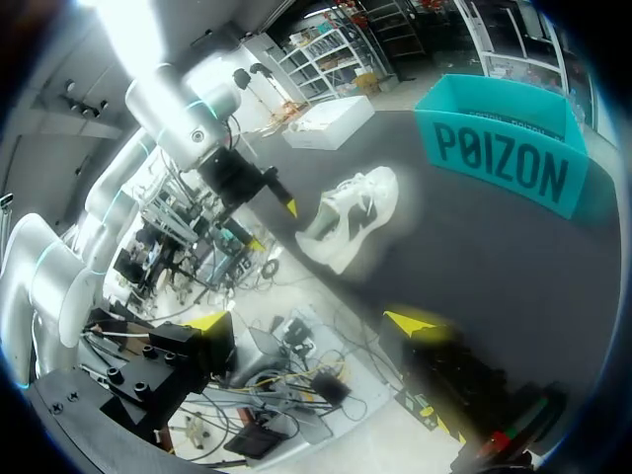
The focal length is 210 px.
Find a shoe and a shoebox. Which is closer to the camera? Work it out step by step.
Shoe: at (356, 207), depth ≈ 40.0 cm
Shoebox: at (330, 122), depth ≈ 69.9 cm
Depths: 40.0 < 69.9
Answer: shoe
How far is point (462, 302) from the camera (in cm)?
25.8
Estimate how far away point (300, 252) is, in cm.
54.5
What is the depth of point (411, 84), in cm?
246.4
